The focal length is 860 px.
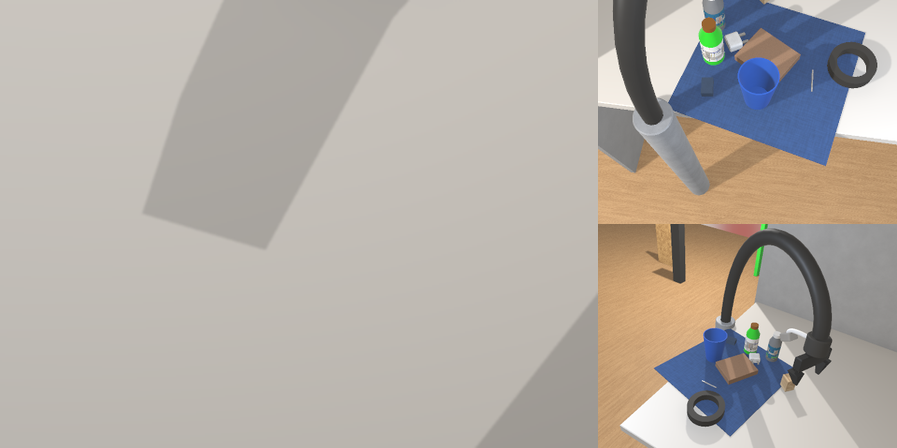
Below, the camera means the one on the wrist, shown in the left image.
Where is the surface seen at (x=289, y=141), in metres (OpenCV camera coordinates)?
(-0.003, -0.022, 0.231)

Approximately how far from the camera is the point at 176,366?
273 mm

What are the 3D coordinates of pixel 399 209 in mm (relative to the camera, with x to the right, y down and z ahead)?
(27, -4, 244)

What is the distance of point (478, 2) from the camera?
21.3cm

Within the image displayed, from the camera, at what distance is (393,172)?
0.237 metres

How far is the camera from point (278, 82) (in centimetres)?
22.2

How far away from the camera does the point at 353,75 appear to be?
0.222 metres

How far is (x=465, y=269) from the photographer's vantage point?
25.5cm

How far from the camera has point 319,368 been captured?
27.5 centimetres

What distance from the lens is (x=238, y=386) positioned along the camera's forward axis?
0.278 meters

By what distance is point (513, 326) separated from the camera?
0.876 feet

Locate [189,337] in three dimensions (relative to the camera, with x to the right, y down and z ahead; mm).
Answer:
(-34, 35, 267)
